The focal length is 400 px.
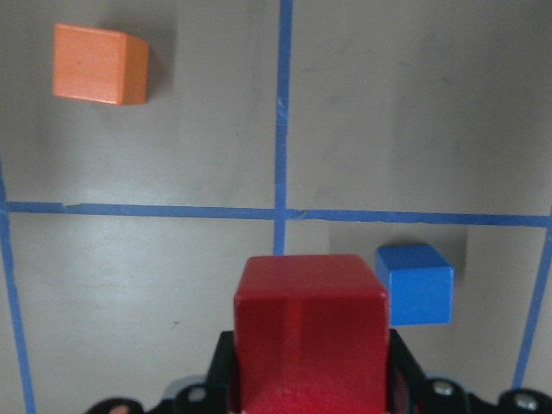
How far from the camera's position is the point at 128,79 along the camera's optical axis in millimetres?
282

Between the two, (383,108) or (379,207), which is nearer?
(383,108)

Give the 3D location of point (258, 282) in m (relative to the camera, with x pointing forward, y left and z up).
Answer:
(0.133, 0.008, -0.026)

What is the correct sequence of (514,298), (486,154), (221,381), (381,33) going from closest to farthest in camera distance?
(221,381) < (381,33) < (486,154) < (514,298)

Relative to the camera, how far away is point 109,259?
360mm

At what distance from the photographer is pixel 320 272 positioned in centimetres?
14.2

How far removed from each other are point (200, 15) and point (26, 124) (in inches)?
6.76

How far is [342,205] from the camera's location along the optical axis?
0.344 metres

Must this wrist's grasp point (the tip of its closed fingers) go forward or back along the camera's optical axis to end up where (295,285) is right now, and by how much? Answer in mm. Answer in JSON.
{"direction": "back", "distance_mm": 30}

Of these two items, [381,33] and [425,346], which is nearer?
[381,33]

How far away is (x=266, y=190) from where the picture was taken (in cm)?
34.1

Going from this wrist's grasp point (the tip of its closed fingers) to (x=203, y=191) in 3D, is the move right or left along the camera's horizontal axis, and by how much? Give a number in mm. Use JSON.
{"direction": "left", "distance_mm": 77}

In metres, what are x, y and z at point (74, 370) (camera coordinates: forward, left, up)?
(0.391, 0.203, -0.164)

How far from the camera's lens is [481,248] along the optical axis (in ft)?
1.152

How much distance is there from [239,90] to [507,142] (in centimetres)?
22.4

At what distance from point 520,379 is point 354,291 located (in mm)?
363

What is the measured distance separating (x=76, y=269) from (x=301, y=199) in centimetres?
21.5

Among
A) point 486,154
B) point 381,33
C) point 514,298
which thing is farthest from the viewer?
point 514,298

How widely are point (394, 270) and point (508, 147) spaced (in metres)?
0.141

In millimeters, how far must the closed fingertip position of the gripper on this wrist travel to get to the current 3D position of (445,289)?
187

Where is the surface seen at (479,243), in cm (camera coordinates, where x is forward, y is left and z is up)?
(35.0, -17.4, -3.5)

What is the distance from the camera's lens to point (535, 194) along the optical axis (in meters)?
0.338

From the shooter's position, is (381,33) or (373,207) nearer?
(381,33)

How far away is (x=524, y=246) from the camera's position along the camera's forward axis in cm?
35.0

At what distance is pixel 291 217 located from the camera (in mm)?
347

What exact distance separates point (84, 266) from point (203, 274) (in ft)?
0.354

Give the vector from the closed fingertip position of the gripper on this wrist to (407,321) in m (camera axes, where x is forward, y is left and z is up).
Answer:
(0.155, -0.089, -0.032)
